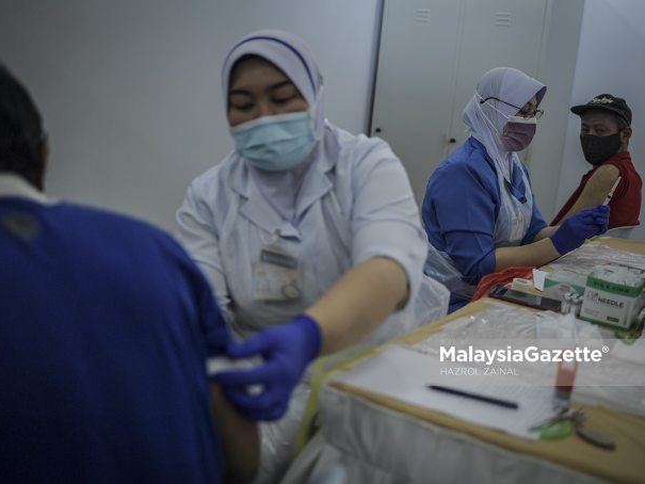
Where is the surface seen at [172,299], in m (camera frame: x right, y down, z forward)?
(-0.18, 0.07, 0.63)

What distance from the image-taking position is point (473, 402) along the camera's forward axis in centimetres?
88

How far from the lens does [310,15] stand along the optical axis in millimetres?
3344

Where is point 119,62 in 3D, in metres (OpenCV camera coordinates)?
(-0.77, -0.68, 2.03)

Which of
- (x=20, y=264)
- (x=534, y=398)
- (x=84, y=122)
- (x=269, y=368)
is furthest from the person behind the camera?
(x=84, y=122)

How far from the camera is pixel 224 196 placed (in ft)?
4.25

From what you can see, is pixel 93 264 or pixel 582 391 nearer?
pixel 93 264

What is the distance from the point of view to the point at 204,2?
2451 mm

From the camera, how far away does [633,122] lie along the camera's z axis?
4061 mm

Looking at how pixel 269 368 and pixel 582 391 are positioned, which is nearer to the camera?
pixel 269 368

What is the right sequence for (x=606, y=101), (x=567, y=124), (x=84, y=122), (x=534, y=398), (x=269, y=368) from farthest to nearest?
(x=567, y=124)
(x=606, y=101)
(x=84, y=122)
(x=534, y=398)
(x=269, y=368)

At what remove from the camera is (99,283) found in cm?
58

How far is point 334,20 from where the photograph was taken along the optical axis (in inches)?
143

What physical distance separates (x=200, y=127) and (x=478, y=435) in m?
2.13

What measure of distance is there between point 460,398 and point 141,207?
69.3 inches

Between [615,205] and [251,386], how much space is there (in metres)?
2.59

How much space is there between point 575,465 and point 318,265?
650 millimetres

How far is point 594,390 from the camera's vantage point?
0.97 meters

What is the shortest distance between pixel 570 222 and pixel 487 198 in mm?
314

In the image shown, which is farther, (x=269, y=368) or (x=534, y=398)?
(x=534, y=398)

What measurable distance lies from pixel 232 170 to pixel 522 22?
331 cm

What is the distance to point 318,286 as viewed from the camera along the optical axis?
1.22 m

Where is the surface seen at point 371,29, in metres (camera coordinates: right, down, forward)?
(0.39, -1.68, 4.22)
